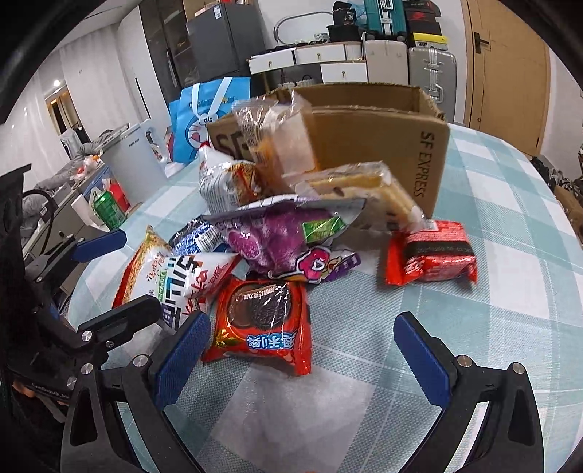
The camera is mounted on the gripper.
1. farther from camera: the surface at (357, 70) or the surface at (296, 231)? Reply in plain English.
Of the surface at (357, 70) and the surface at (296, 231), the more distant from the viewpoint is the surface at (357, 70).
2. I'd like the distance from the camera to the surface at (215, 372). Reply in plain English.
As far as I can tell, the surface at (215, 372) is 13.7cm from the camera.
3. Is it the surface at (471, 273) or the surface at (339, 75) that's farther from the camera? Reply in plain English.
In this photo, of the surface at (471, 273) and the surface at (339, 75), the more distant one is the surface at (339, 75).
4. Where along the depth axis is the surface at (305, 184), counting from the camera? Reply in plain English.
From the lens, the surface at (305, 184) is about 13.4cm away.
